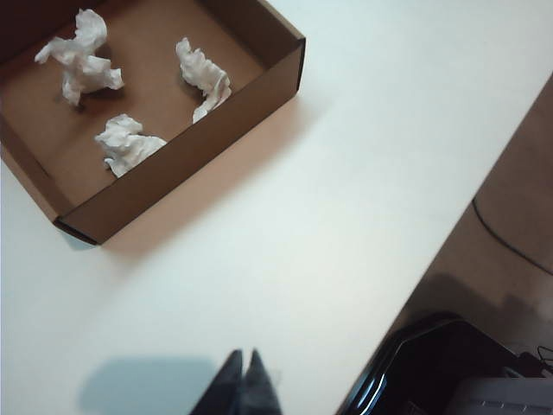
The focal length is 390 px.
I'd like the distance from the camera to the paper box near (191,155). Report lengths in millimeters. Number only.
284
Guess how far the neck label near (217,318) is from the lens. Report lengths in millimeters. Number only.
not in this picture
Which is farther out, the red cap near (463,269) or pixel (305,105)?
can't see any red cap
